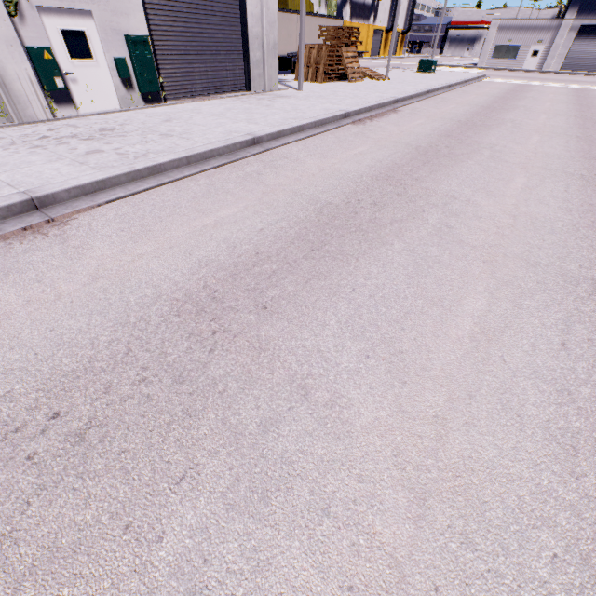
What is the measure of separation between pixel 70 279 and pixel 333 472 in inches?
136

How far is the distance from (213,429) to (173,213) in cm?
373

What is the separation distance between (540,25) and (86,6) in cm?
5371

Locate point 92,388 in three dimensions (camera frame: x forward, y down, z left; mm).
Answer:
(2355, 718, 1623)

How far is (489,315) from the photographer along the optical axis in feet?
10.3

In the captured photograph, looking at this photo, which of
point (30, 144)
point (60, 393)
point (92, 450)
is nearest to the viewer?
point (92, 450)

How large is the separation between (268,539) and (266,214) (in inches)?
164

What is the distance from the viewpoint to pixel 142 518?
1.73 meters

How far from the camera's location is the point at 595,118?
41.7 feet

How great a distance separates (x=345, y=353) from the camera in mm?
2693

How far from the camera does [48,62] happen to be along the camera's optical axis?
8.43 meters

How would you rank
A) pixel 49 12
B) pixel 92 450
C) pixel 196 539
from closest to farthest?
pixel 196 539 < pixel 92 450 < pixel 49 12

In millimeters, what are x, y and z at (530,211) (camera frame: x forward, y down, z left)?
(5172, -1495, -4032)

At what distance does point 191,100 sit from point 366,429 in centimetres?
1463

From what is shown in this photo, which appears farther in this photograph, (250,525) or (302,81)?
(302,81)

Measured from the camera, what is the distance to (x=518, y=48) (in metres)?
40.0

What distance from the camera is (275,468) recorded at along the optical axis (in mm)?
1950

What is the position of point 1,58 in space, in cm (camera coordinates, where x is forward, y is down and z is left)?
(768, -618, 764)

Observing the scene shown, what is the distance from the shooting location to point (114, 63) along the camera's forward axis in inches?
387

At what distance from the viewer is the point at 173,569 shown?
1567 millimetres

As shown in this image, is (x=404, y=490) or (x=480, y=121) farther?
(x=480, y=121)

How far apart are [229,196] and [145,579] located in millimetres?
5004
